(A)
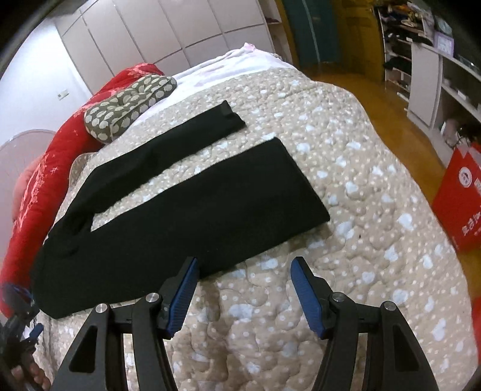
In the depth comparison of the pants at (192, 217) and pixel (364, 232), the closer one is pixel (364, 232).
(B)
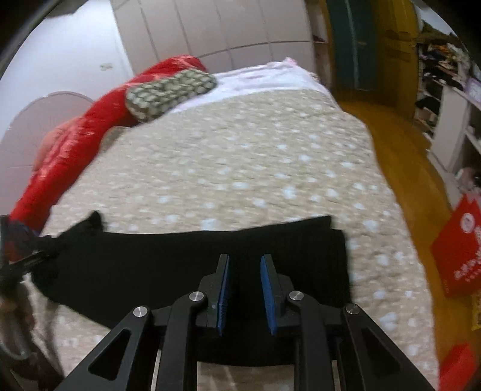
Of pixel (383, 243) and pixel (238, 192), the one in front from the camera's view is pixel (383, 243).
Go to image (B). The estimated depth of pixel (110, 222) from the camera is 24.6 cm.
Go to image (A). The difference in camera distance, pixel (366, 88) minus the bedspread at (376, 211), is 114.4 cm.
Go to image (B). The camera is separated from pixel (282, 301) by 7.5 cm.
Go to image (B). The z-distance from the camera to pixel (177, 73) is 68.5 cm.
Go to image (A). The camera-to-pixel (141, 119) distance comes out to 50.9 cm.
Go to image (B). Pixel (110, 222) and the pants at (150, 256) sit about 15.1 cm from each other.
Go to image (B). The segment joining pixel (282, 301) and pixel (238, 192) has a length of 15.6 cm.
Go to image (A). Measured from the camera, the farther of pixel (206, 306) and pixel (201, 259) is pixel (201, 259).
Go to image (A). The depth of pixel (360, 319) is 6.0 cm.
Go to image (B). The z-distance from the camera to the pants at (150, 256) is 16.3 cm.
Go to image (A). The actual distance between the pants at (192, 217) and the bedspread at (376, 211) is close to 15.5 cm.
